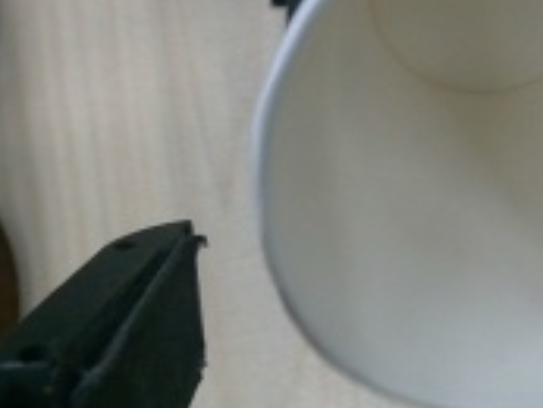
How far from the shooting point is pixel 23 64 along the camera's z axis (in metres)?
0.26

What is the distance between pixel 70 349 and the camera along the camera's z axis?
68 mm

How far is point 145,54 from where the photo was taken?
9.49 inches

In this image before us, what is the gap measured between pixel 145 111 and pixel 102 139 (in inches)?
0.70

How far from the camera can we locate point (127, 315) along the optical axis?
0.253 feet

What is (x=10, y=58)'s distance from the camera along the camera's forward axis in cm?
26.2

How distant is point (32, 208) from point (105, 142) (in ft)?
0.11

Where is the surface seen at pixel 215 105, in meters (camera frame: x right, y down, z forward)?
(-0.017, -0.032, 0.228)

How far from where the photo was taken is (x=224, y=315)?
0.21 meters

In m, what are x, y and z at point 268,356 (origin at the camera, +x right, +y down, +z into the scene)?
(0.000, 0.045, 0.206)

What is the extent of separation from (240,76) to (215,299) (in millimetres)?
72

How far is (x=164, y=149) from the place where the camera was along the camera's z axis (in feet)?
0.76

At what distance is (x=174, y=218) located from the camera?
0.742 ft

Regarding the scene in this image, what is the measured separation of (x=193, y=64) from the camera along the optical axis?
234mm

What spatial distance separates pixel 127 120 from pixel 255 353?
89mm

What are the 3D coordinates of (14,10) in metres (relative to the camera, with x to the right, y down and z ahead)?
(-0.090, -0.069, 0.265)
